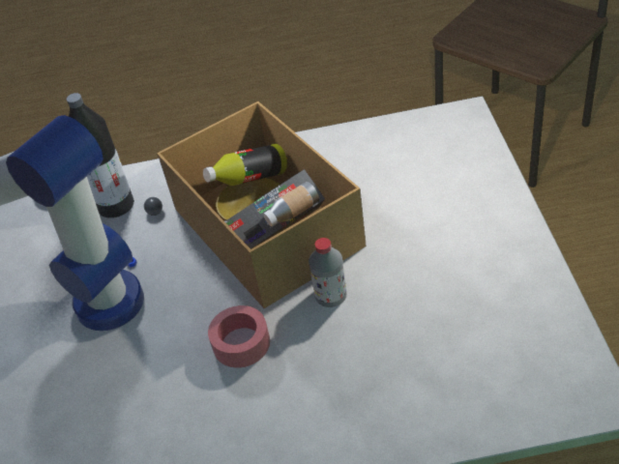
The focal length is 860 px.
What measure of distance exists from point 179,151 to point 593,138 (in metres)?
1.789

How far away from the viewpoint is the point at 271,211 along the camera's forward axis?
1710 millimetres

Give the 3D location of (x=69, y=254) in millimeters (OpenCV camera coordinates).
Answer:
(-453, 43, 1615)

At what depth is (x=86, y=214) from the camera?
1.543 meters

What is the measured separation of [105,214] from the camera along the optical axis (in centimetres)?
195.9

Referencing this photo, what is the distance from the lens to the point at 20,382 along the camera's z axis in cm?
167.2

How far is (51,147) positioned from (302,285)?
58.6cm

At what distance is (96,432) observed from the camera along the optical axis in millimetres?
1572

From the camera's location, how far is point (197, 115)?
345.2cm

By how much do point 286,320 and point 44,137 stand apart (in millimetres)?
583

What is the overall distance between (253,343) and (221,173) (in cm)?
40.7

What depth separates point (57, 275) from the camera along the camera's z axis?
1.676 meters

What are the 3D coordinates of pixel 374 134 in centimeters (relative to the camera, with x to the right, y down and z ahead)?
(15.7, -23.3, 205.9)

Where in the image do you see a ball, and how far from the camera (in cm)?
[153, 206], 192.4 cm

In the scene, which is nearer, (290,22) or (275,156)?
(275,156)

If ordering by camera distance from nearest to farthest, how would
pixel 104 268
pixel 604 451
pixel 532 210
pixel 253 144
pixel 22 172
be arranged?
pixel 22 172, pixel 104 268, pixel 532 210, pixel 253 144, pixel 604 451

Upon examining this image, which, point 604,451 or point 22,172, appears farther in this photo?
point 604,451

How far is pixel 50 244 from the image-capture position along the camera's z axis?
6.333ft
